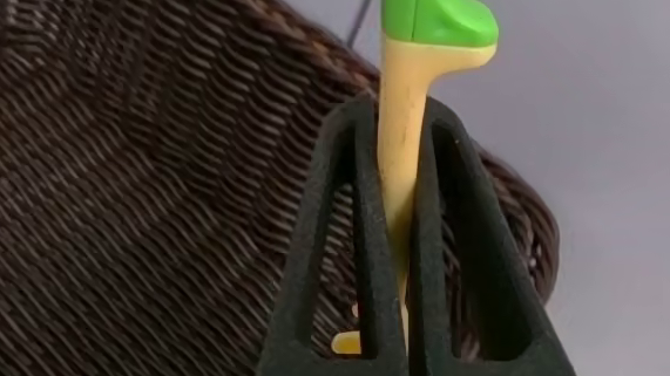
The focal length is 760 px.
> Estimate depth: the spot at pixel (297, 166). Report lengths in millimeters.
Approx. 313 mm
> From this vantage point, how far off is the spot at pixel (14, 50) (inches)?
Approx. 14.2 in
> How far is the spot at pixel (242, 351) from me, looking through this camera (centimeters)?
Approx. 30.5 cm
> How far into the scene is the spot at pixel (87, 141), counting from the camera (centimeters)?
Approx. 34.7 cm
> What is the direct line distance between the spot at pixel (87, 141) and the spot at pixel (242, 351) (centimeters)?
Approx. 12.3 cm
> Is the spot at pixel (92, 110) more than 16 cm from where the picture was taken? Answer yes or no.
Yes
